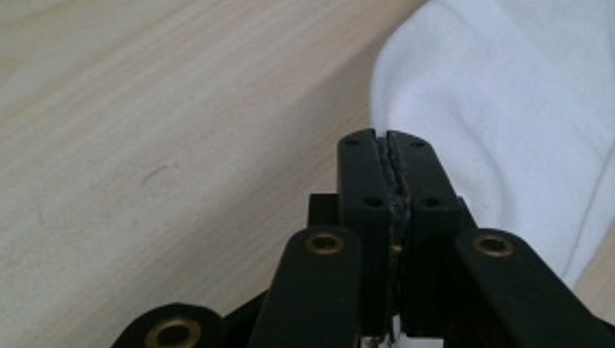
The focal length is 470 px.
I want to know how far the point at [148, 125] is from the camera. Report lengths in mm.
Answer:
~155 millimetres
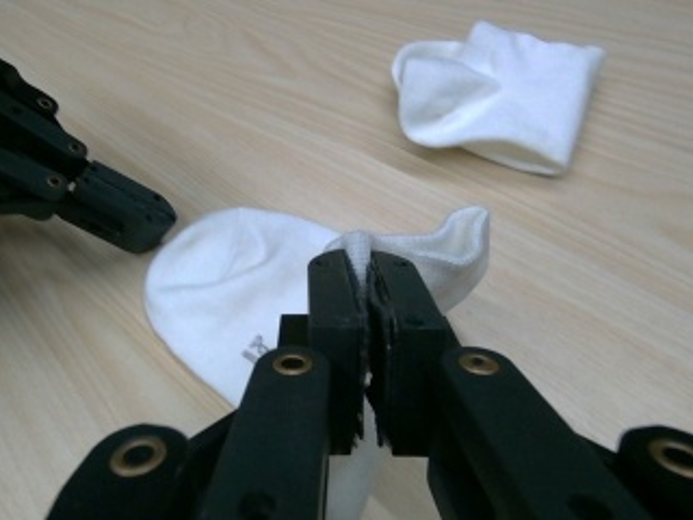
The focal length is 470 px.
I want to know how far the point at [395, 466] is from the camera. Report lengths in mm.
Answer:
~145 millimetres
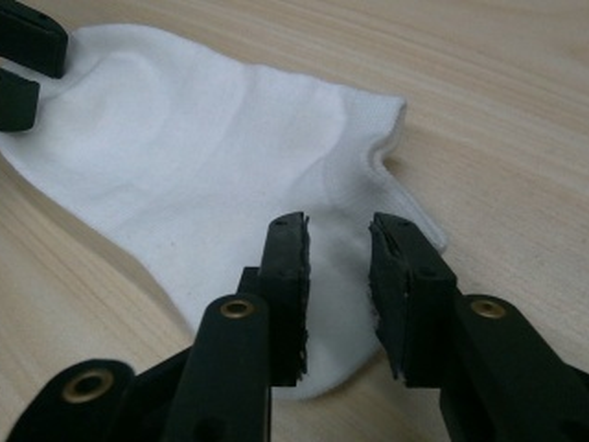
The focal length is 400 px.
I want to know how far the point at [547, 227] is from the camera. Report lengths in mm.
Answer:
~113 millimetres
